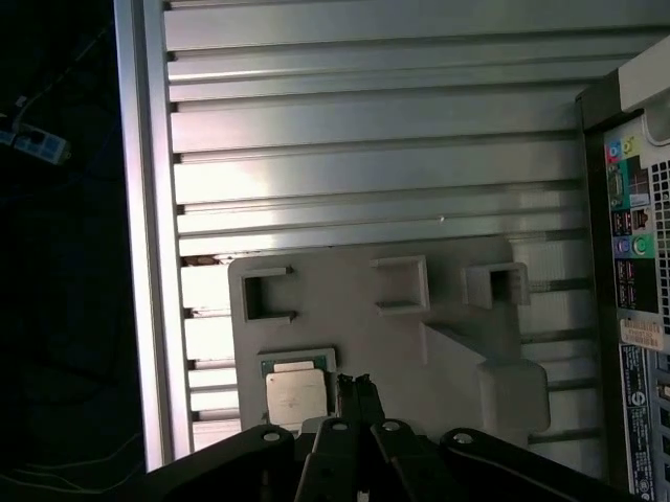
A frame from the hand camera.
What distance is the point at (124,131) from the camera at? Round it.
32 cm
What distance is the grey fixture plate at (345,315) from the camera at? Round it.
31 cm
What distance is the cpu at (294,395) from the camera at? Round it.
30 cm
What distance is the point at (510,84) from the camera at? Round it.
32 cm
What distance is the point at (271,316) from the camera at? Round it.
29 cm
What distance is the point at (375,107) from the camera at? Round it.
32 cm
